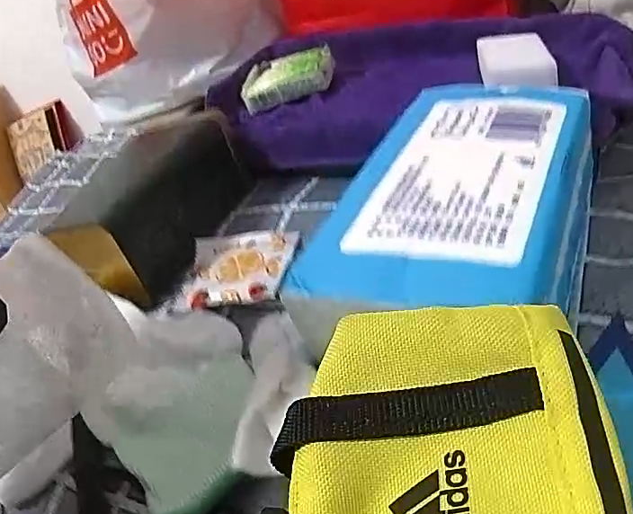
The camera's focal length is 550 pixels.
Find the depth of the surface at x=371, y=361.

12.7 centimeters

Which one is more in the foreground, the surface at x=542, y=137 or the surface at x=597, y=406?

the surface at x=597, y=406

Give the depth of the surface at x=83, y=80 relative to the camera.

61.0 centimeters

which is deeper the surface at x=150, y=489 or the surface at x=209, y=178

the surface at x=209, y=178

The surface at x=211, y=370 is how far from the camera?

23.7 centimeters

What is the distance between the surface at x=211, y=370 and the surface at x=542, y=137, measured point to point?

17.2 centimeters

